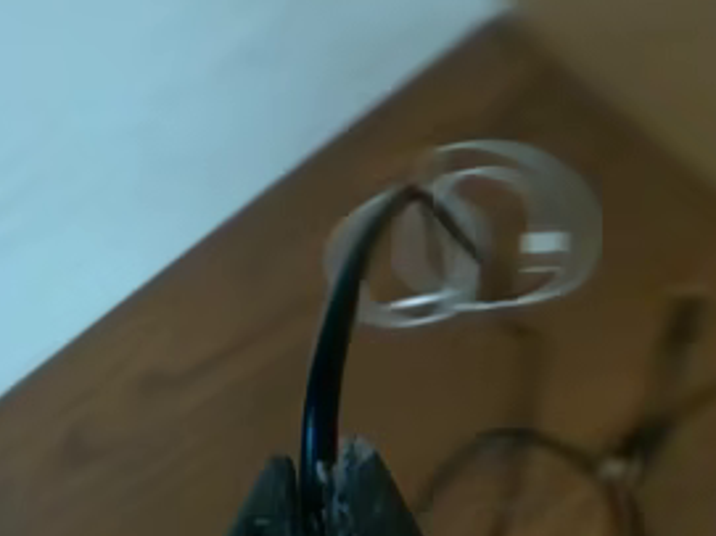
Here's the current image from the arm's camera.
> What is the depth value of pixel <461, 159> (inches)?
I'd estimate 25.3 inches.
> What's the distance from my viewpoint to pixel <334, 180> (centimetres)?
Its depth is about 67.0 centimetres.
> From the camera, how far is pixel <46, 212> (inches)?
22.4 inches from the camera.
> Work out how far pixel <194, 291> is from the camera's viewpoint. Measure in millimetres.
The depth is 663 millimetres.
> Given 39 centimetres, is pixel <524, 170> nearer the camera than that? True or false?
false
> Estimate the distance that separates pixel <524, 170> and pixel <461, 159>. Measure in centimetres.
I get 4.8 centimetres.
